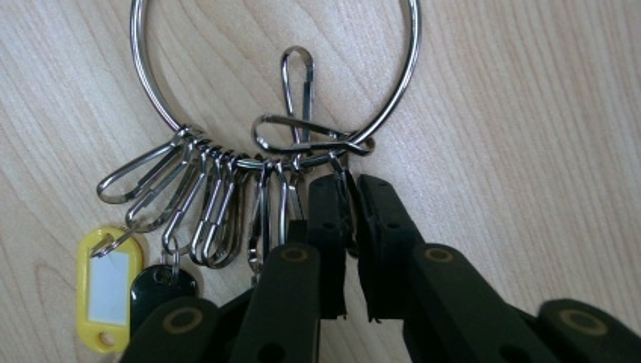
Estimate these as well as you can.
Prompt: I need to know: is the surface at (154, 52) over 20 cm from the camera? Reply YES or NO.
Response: NO.

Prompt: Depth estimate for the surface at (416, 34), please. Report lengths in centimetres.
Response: 10.1 cm.

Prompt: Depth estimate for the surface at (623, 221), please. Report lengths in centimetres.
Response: 11.1 cm.

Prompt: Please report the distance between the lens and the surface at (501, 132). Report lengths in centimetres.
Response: 10.7 cm.

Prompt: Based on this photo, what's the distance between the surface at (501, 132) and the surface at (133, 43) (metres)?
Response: 0.121 m.

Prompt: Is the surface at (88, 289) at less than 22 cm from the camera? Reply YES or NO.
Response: YES.

